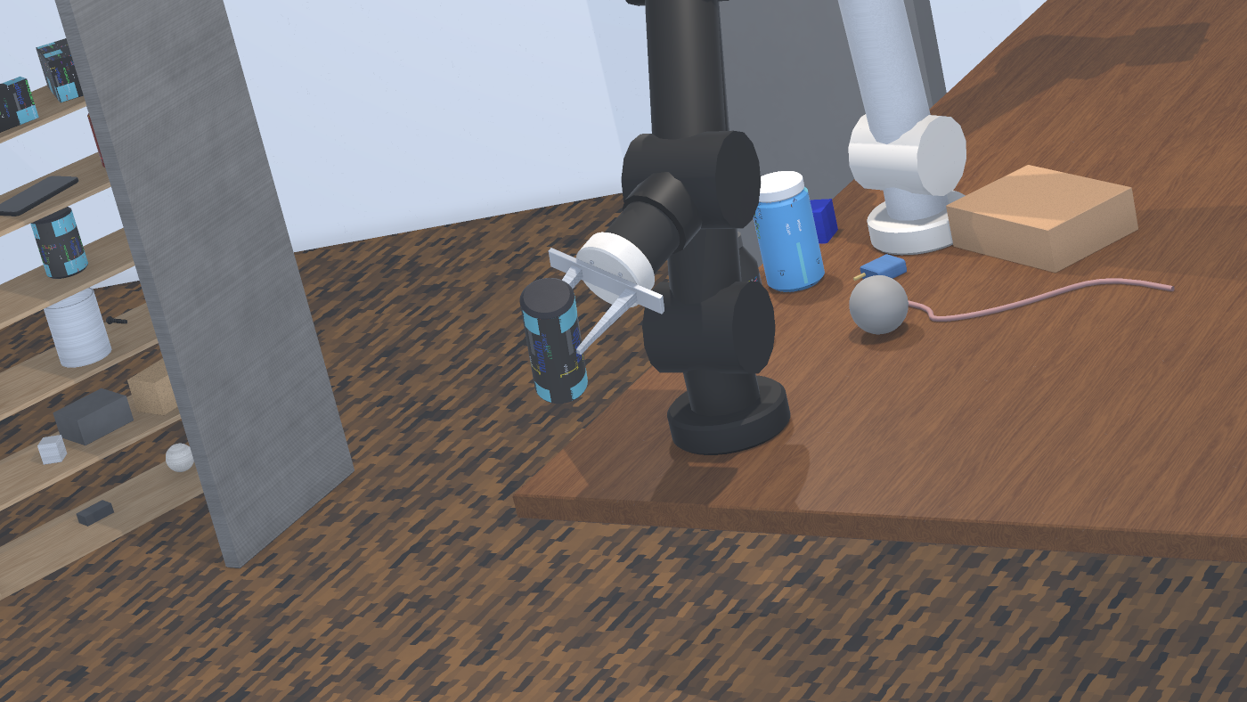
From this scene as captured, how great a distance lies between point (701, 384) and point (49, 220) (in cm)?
223.7

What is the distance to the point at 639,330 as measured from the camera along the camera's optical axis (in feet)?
18.460

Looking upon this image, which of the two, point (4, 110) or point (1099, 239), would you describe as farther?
point (4, 110)

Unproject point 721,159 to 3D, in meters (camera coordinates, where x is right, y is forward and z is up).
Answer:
(0.098, 3.012, 0.191)

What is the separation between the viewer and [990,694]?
4.155 m

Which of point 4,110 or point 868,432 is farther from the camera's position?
point 4,110

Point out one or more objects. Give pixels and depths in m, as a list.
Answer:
- plug (883, 267): 3.545 m
- can (553, 340): 2.902 m

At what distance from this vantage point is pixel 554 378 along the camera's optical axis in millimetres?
2943

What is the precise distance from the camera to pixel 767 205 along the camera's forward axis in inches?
139.39

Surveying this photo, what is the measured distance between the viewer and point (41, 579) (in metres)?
5.188

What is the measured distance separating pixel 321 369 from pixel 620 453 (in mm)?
2026

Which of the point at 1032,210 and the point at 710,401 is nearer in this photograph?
the point at 710,401

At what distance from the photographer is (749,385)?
3.219 metres

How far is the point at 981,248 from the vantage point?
355.9cm

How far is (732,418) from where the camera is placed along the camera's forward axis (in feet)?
10.516

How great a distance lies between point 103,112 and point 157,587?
0.837m

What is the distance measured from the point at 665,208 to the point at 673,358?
249mm

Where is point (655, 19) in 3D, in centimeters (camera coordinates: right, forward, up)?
(3.3, 310.3, 34.2)
